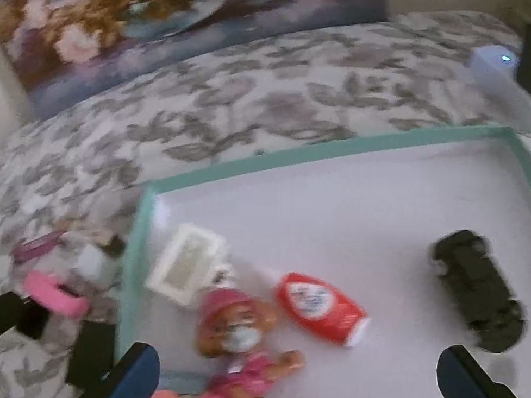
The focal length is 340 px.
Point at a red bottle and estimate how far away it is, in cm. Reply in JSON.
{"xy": [311, 302], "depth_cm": 18.3}
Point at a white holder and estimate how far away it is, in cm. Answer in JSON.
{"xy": [493, 67], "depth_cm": 25.3}
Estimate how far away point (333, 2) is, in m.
0.35
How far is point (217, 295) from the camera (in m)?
0.18
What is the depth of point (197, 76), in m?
0.37
